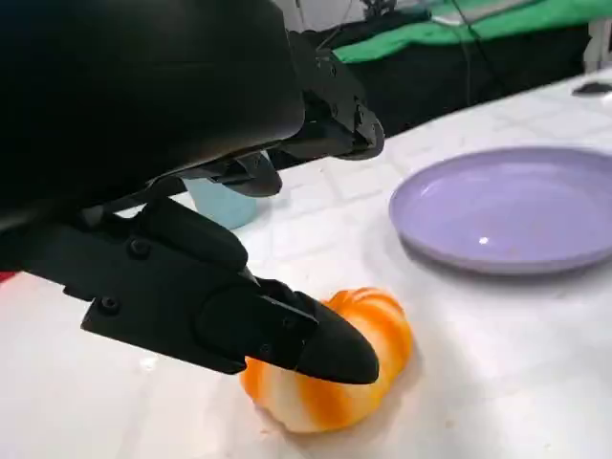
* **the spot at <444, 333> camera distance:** 247 millimeters
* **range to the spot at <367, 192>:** 456 millimeters
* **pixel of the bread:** <335, 404>
